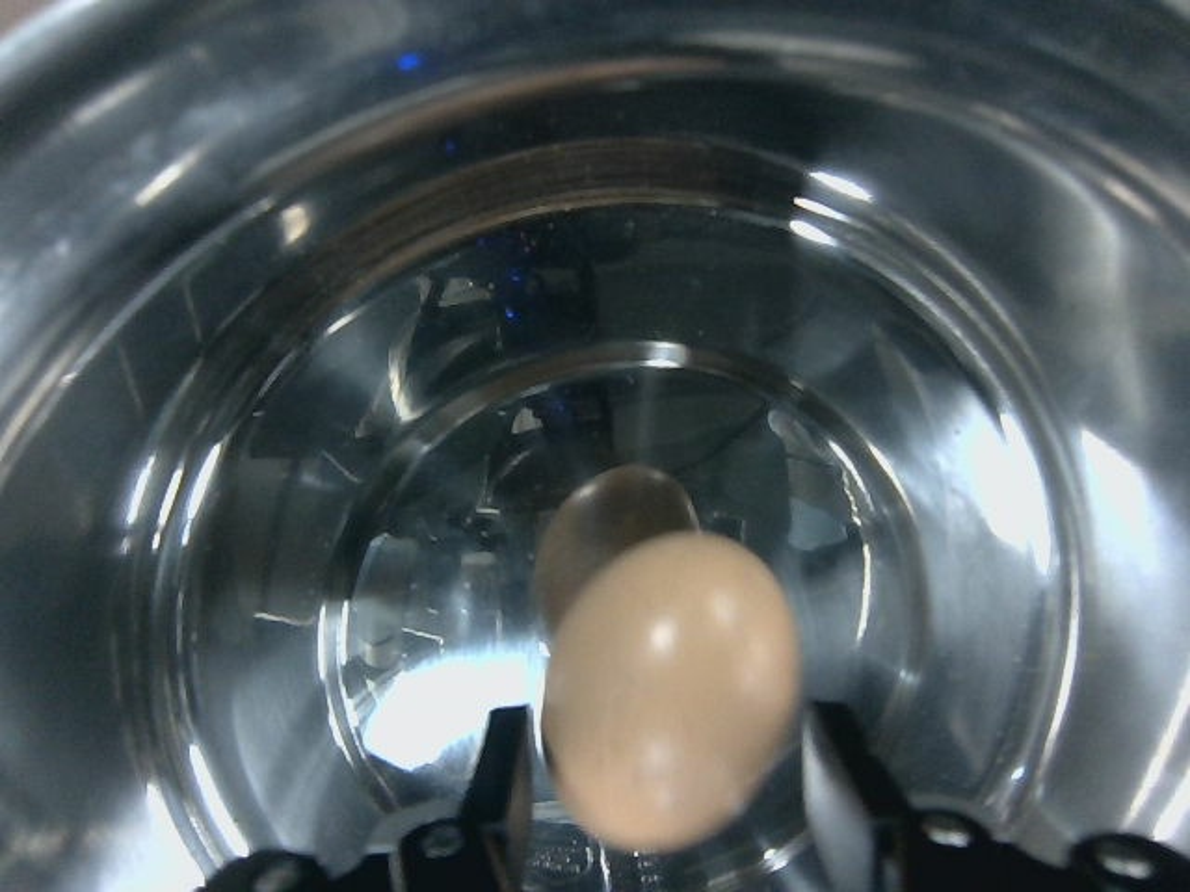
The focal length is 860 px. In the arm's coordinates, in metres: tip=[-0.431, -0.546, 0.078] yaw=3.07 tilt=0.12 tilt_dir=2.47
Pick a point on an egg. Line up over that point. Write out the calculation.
Egg: pixel (672, 686)
Going straight down, the gripper lands at: (666, 757)
Offset right in the picture ≈ -0.003 m
Offset up in the picture ≈ 0.025 m
Picture right, in the arm's axes = (cos(yaw), sin(yaw)) = (cos(3.07), sin(3.07)) = (-0.997, 0.072)
Picture up, in the arm's axes = (-sin(yaw), cos(yaw)) = (-0.072, -0.997)
Move = offset right × picture right + offset up × picture up = -0.003 × (-0.997, 0.072) + 0.025 × (-0.072, -0.997) = (0.001, -0.025) m
Target = tip + move = (-0.431, -0.546) + (0.001, -0.025) = (-0.430, -0.571) m
Distance to move = √(0.001² + (-0.025)²) = 0.025 m
Lined up already (within 0.02 m)? 0.025 ≥ 0.02, so no
